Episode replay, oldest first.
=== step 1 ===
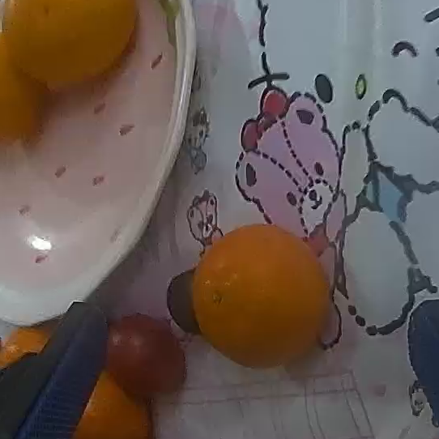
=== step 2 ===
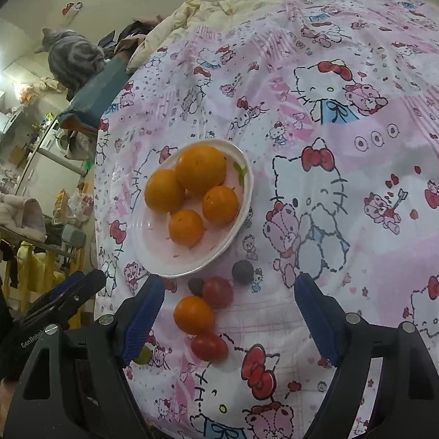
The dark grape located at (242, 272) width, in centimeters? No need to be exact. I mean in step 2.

2cm

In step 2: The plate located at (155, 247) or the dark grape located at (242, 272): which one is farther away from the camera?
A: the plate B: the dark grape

A

